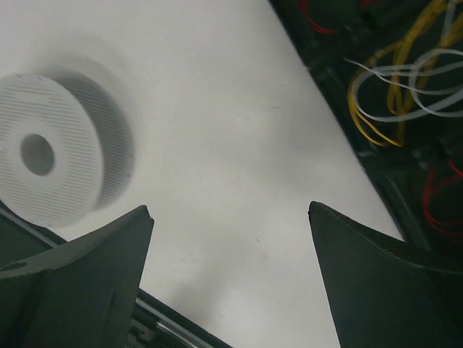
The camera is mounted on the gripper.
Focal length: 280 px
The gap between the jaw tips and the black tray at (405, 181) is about 9 in.
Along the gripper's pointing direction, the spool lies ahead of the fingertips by 7 in.
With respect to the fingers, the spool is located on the left.
